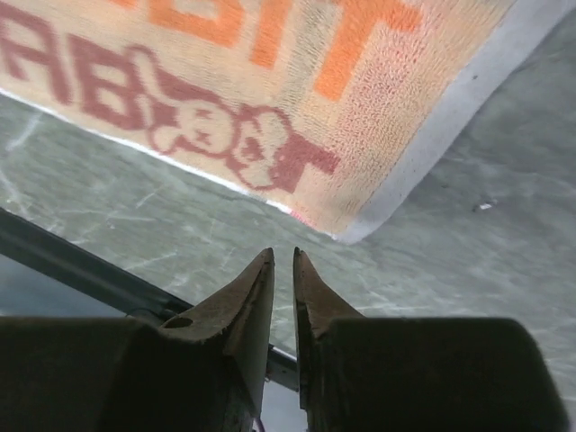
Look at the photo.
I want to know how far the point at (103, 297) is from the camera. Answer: Its depth is about 0.405 meters.
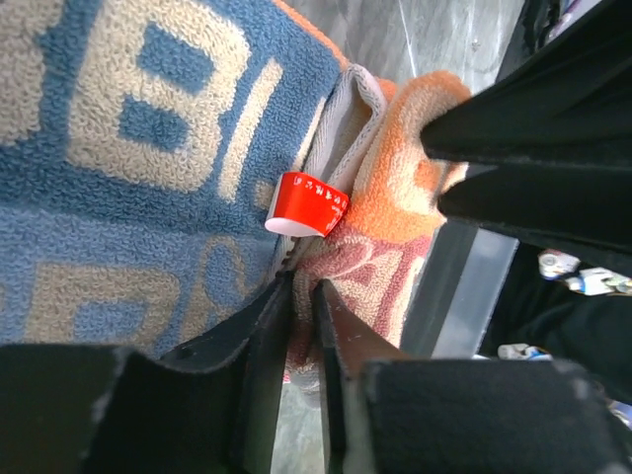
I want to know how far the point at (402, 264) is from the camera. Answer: Its depth is about 0.146 meters.
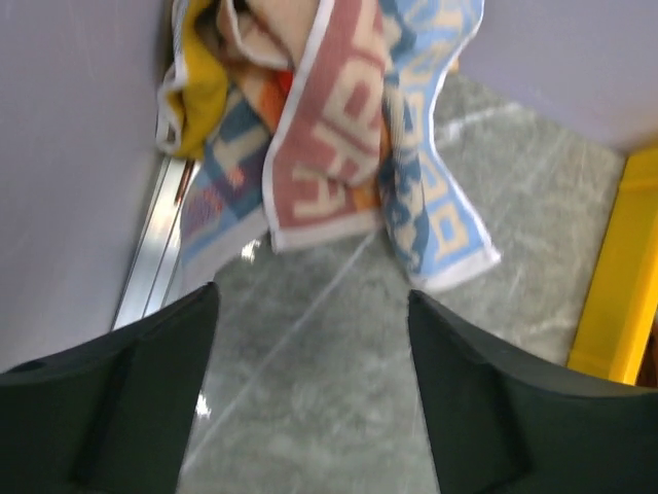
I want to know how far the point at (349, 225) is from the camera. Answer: Its depth is about 0.278 meters.
